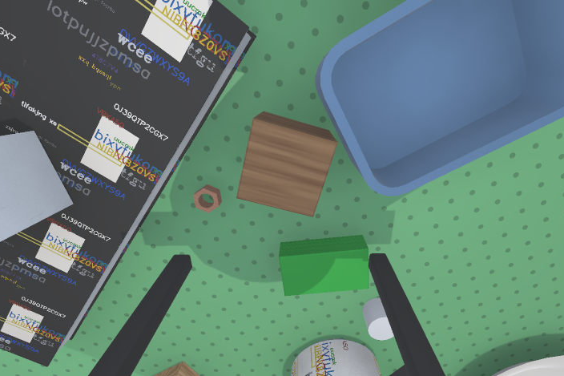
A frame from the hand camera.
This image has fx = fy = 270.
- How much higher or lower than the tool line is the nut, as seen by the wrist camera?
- 2 cm up
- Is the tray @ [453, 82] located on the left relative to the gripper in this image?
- no
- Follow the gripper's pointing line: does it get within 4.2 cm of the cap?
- no
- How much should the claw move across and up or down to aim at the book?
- 8 cm to the left; 6 cm up
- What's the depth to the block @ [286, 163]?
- 11 cm
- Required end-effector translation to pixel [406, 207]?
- 7 cm to the right; 2 cm up; 3 cm forward
